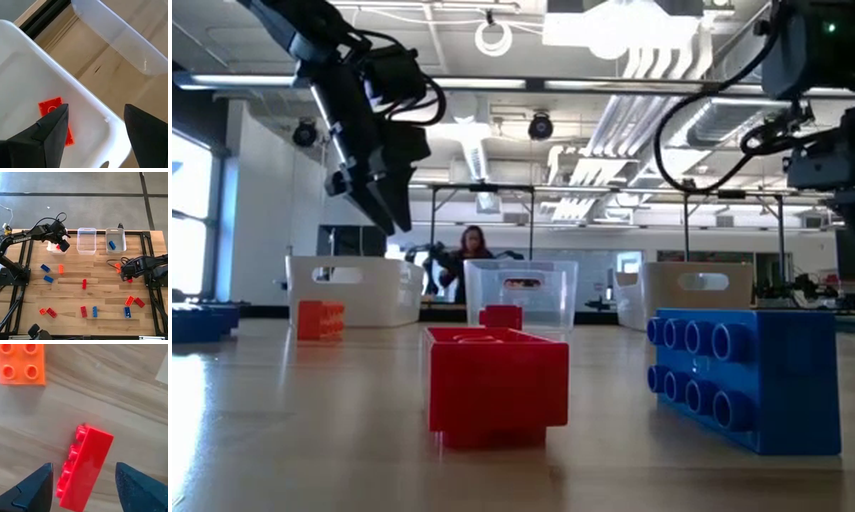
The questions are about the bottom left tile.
Please, the length of the red block located at (x=85, y=469)? Measure in cm. Just the number.
6.5

What's the camera depth reading for the red block located at (x=85, y=469)? Measure in cm. Just the number.
13.3

